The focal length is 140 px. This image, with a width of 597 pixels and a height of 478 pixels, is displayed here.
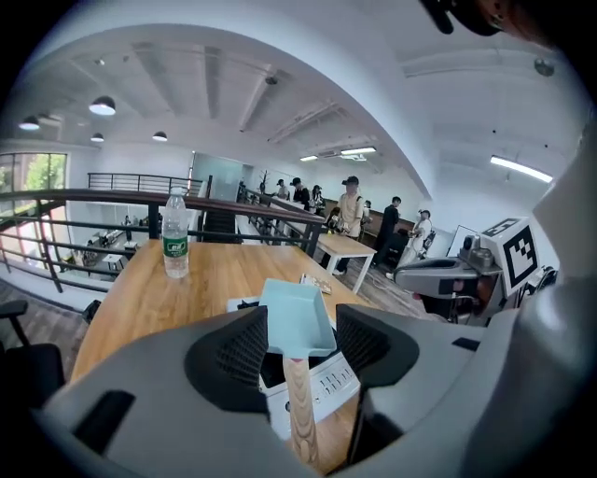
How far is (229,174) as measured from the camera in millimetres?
5165

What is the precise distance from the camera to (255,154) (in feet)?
17.196

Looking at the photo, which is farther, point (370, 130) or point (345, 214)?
point (345, 214)

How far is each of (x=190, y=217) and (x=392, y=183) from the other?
5927 millimetres

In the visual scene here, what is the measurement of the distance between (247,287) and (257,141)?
6365 millimetres

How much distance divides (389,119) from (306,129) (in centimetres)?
361.5

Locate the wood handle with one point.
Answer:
(298, 411)

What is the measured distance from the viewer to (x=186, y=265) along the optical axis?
0.450m

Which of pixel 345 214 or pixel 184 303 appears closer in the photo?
pixel 184 303

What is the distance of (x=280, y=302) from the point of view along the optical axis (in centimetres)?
35.1

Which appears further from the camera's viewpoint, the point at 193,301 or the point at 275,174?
the point at 275,174

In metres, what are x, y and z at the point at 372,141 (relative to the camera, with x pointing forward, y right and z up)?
(3.167, 2.019, 2.641)

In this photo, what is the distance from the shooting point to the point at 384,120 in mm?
1142

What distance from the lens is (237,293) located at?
1.537 feet

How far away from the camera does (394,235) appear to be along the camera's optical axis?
3.489 metres

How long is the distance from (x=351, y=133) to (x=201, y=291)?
4838mm

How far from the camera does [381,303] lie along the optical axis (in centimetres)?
188.2

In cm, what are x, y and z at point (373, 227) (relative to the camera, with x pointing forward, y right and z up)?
(408.0, 232.0, 32.0)
